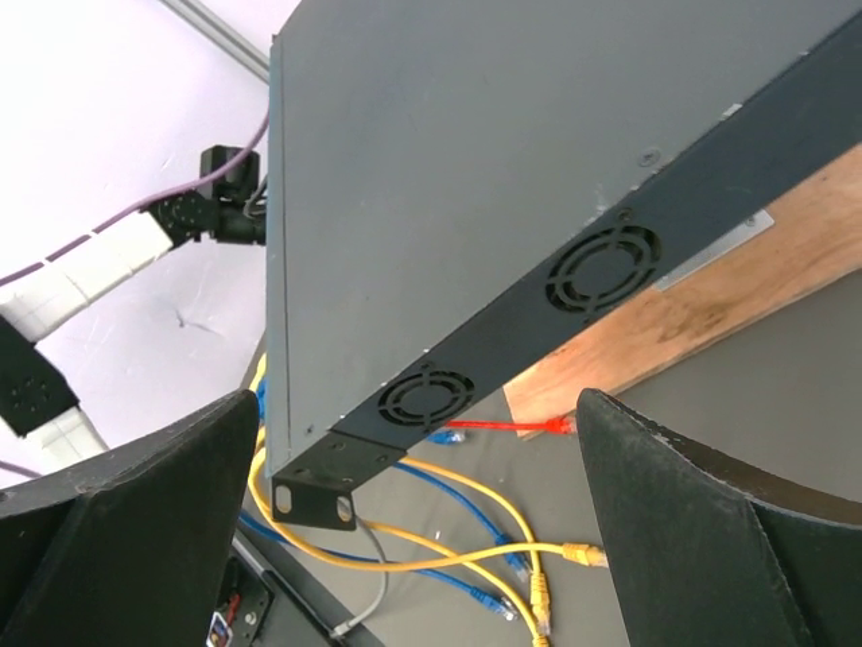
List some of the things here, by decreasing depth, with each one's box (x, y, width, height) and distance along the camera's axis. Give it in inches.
1. blue ethernet cable: [426, 429, 40, 17]; 22.0 in
2. yellow ethernet cable: [366, 522, 174, 117]; 17.6 in
3. blue ethernet cable: [393, 464, 138, 117]; 17.6 in
4. blue ethernet cable: [240, 510, 277, 111]; 17.5 in
5. yellow ethernet cable: [400, 457, 151, 178]; 16.5 in
6. yellow ethernet cable: [249, 449, 356, 124]; 16.1 in
7. wooden board: [505, 146, 357, 276]; 15.2 in
8. dark gray metal server: [267, 0, 595, 528]; 7.7 in

